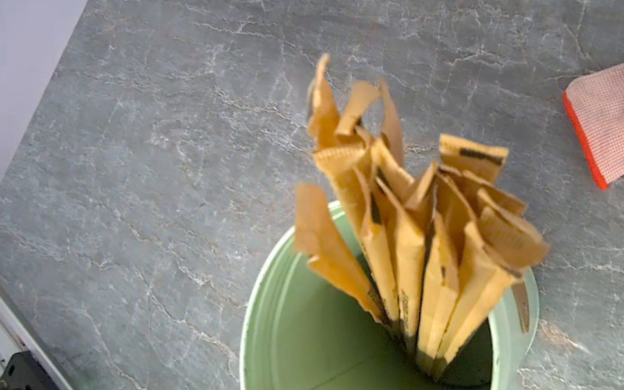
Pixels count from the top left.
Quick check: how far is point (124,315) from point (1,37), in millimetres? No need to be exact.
About 311 millimeters apart.
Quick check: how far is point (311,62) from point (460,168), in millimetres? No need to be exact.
About 308 millimeters apart.
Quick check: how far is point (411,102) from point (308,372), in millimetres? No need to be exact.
About 199 millimeters apart.
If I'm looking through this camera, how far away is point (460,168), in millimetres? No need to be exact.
Point (460,168) sits about 90 millimeters away.
